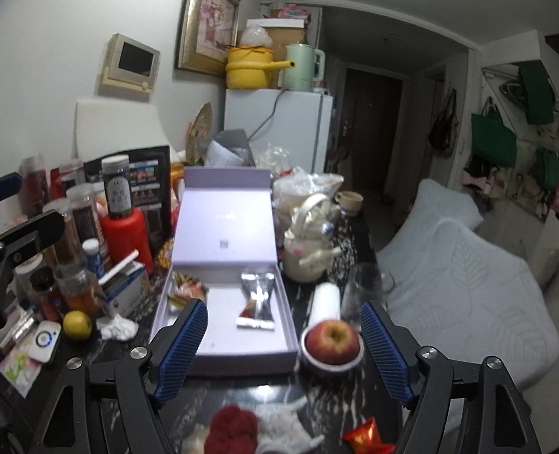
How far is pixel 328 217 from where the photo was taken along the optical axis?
1.699 ft

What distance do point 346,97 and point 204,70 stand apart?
312.7 centimetres

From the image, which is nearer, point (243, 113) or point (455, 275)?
point (455, 275)

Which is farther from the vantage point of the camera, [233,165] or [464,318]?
[233,165]

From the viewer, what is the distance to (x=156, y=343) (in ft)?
0.27

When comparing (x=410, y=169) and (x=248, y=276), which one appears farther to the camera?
(x=410, y=169)

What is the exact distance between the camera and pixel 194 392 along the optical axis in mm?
290

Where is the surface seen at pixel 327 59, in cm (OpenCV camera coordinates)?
(70.0, -252.5, 305.9)

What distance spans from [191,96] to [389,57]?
2.75m

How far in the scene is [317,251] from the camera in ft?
1.64

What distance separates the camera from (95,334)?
336 millimetres

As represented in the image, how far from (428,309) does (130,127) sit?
36.47 inches

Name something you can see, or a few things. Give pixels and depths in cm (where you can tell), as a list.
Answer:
- cream kettle-shaped bottle [309, 249]: 49.8 cm
- red bottle [125, 233]: 42.3 cm
- white dish [333, 368]: 29.6 cm
- lemon [76, 325]
- red wrapped candy [365, 440]: 21.3 cm
- open lilac box [284, 328]: 41.6 cm

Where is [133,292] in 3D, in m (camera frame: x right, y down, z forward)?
(-0.284, 0.125, 0.408)

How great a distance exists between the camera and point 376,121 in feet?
11.16

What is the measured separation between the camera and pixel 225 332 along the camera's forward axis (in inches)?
15.82

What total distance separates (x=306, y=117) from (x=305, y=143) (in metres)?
0.12

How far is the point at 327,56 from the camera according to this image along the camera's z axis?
3.03 metres
